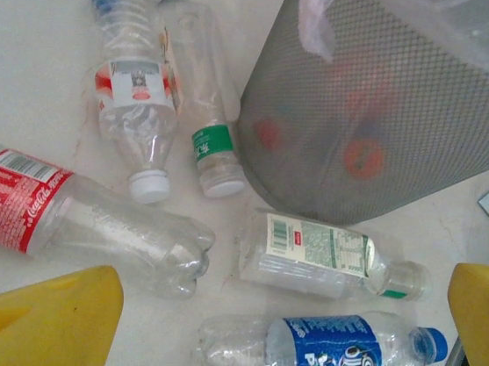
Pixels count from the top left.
After turning the printed photo 180 degrees, which side of the Coca-Cola bottle at <81, 221> is the white-and-green-label bottle at <318, 252> on, right or left?
left
If a vertical crop line were drawn between the blue-label bottle at <335, 342> and the Coca-Cola bottle at <81, 221>, which side, right or left, should you keep to retain the blue-label bottle at <335, 342>?
right
As seen from the camera, a string stretched from the white-capped bottle at <133, 116> to the gripper would run in which direction, left or right?
right
When the wrist drifts right in the image from above the blue-label bottle at <335, 342>, is it going toward or away from the white-capped bottle at <133, 116>?
away from
If we want the green-label bottle at <206, 112> and the white-and-green-label bottle at <318, 252> less likely to touch, which way should the white-and-green-label bottle at <318, 252> be nudged sideways in the picture, left or right?
right
